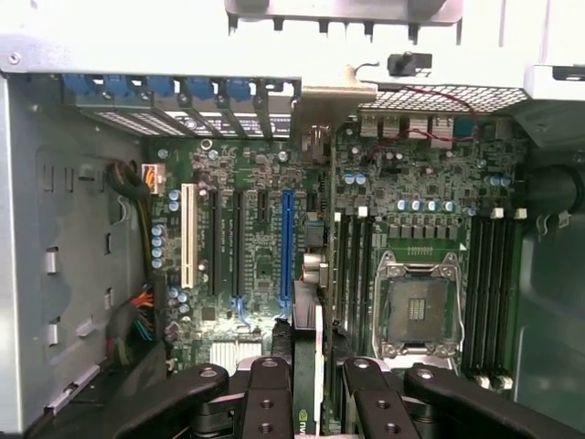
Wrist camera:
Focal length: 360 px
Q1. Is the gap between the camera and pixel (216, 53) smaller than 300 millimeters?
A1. yes

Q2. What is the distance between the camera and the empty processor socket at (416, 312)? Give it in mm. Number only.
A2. 314

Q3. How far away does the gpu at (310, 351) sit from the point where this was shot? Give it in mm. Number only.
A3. 125

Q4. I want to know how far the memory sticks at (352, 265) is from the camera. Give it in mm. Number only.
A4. 309

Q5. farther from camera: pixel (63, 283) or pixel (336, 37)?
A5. pixel (336, 37)

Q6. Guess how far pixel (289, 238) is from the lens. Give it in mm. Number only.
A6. 301

